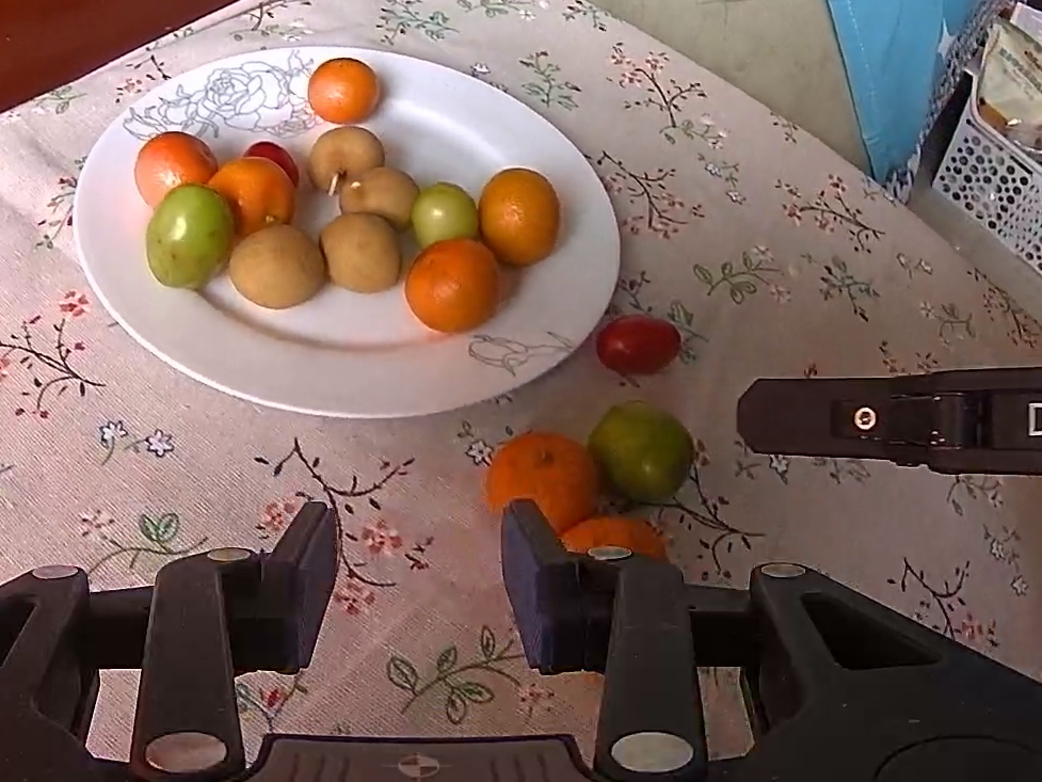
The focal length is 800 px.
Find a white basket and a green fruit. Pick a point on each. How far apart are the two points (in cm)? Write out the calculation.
White basket: at (1029, 201), depth ≈ 96.2 cm
Green fruit: at (642, 451), depth ≈ 22.6 cm
Difference across the image ≈ 91.0 cm
Depth difference = 96.2 - 22.6 = 73.6 cm
Total distance = √(difference across the image² + depth difference²) = √(91.0² + 73.6²) = 117.0 cm
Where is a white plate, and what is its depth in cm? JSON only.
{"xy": [528, 339], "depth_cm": 25.9}
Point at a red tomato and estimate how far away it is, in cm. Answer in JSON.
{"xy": [637, 345], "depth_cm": 26.5}
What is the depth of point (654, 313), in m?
0.29
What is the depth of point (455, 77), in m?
0.35
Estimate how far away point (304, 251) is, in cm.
25.1
